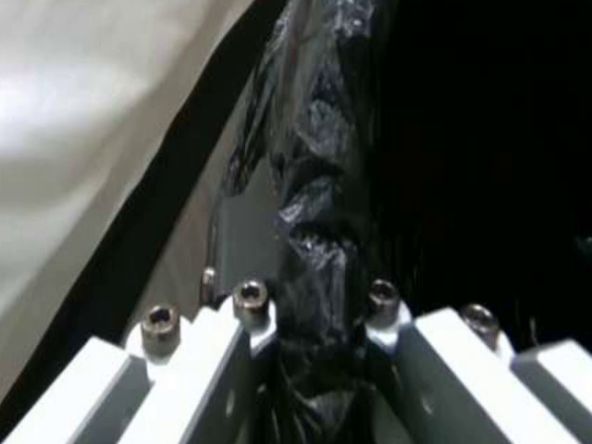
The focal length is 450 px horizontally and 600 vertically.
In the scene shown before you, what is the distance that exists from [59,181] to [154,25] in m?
0.124

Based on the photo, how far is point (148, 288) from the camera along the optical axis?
17.16 inches

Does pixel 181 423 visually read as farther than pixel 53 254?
No

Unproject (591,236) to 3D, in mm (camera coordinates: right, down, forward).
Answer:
(148, 5, 244)

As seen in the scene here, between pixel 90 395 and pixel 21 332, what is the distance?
0.775ft

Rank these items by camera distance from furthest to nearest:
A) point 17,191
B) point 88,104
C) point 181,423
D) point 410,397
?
point 88,104
point 17,191
point 410,397
point 181,423

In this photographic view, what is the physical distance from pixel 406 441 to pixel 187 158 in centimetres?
42.3

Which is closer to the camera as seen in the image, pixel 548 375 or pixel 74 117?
pixel 548 375

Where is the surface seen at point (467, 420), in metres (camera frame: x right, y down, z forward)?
(0.028, 0.024, 0.079)

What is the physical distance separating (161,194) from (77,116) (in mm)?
180

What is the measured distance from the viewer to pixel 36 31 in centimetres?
24.2

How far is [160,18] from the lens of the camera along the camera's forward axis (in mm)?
340

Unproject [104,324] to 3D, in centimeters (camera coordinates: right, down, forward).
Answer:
(-16.7, 6.7, 38.4)

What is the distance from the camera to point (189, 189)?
49.2 centimetres

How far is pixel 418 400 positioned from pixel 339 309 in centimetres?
2.0

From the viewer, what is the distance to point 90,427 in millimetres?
70

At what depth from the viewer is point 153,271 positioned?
0.439m

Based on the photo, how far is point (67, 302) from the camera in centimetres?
33.5

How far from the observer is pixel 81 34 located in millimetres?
269

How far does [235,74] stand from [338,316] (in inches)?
20.13

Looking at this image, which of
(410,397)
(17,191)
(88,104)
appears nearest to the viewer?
(410,397)

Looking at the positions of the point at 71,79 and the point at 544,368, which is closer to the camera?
the point at 544,368

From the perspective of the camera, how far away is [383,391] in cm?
10.3
